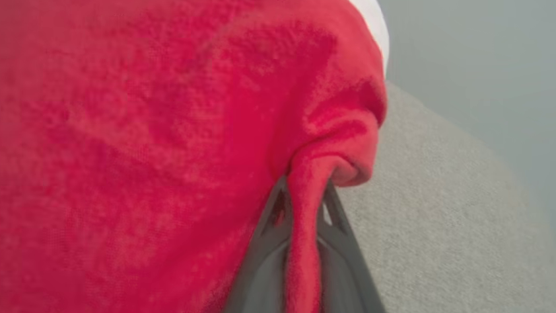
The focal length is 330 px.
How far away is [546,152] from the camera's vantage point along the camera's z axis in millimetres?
581

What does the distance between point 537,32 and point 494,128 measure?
18.7cm

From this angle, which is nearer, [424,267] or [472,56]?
[424,267]

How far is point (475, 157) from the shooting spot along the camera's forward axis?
283 millimetres

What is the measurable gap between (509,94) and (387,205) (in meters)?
0.510

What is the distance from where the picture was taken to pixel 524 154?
1.969ft

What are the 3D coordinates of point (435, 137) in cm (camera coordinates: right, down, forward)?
(13.5, -1.6, 26.9)

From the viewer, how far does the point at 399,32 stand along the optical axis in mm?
539

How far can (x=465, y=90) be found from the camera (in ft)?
1.847

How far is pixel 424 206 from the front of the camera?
20.2cm

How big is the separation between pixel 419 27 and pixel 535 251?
1.336ft

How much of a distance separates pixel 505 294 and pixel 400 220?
84 millimetres

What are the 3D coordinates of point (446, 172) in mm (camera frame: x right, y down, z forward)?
(130, 12, 241)

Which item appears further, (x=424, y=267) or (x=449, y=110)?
(x=449, y=110)

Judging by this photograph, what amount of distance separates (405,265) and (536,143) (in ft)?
1.963

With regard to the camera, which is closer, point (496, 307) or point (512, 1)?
point (496, 307)

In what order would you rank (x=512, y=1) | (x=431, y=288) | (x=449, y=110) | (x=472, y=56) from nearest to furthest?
1. (x=431, y=288)
2. (x=512, y=1)
3. (x=472, y=56)
4. (x=449, y=110)

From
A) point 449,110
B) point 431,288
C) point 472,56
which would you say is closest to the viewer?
point 431,288

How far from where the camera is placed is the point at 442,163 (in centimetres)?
24.6

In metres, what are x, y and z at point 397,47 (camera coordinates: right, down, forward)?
(0.209, -0.190, 0.553)

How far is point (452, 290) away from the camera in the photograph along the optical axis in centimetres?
17.0

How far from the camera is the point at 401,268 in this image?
0.531 ft

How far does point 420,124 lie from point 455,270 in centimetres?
13.2
